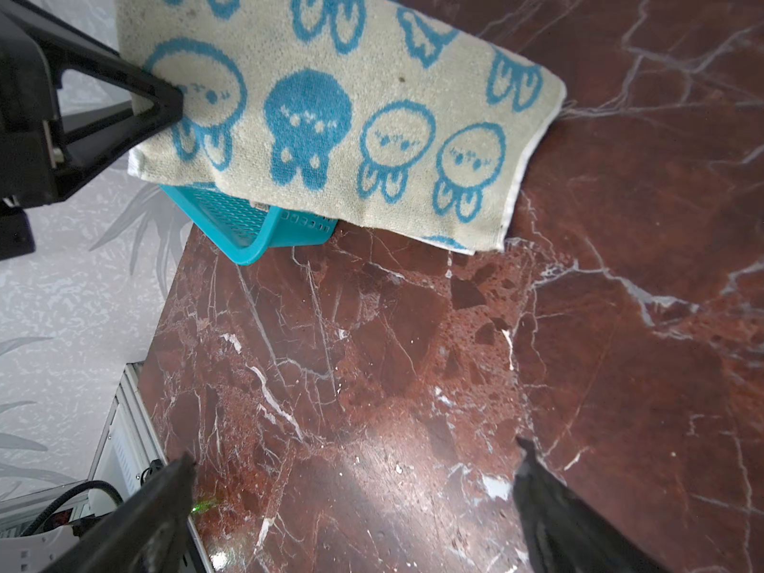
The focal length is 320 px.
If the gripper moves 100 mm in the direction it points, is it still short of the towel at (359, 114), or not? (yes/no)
Yes.
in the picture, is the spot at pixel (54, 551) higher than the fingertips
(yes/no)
No.
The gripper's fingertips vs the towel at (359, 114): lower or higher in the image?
Lower.
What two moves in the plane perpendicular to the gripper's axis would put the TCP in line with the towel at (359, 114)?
Right 8 mm and up 88 mm.
